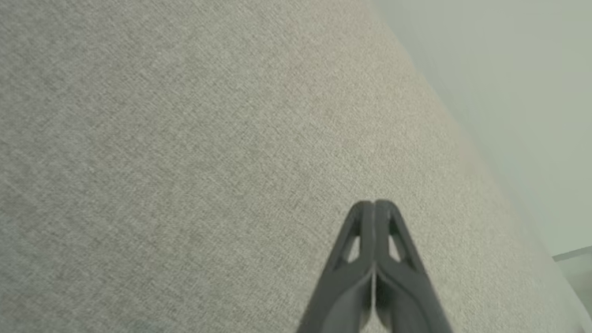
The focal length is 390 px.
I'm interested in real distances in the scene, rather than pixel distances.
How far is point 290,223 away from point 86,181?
91 millimetres

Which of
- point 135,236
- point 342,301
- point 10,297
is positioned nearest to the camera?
point 342,301

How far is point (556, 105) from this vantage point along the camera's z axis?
0.66 metres

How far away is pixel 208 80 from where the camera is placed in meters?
0.20

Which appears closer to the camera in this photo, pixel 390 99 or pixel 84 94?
pixel 84 94

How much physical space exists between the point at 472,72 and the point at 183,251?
686 millimetres

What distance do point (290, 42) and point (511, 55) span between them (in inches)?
22.37

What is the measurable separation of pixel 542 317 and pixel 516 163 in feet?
1.53

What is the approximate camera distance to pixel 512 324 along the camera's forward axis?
313 millimetres

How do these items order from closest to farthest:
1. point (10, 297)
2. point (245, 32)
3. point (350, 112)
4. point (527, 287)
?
point (10, 297) < point (245, 32) < point (350, 112) < point (527, 287)

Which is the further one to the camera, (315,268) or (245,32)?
(245,32)

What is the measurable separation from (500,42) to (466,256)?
51.3cm

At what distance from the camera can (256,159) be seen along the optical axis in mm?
204

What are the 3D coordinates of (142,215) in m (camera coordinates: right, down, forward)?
(-0.061, 0.020, 0.165)

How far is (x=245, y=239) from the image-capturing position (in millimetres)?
185

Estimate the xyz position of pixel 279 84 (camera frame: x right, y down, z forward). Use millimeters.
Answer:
(-9, -48, 235)

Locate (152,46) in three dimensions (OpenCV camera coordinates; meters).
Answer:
(-0.065, -0.055, 0.194)

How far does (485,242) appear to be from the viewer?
33.8 cm

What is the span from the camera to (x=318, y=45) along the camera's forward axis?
282 mm

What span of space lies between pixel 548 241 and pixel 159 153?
37.87 inches

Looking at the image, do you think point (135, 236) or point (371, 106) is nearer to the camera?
point (135, 236)

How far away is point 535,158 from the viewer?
2.405ft

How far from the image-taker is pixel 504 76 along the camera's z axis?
0.68 metres
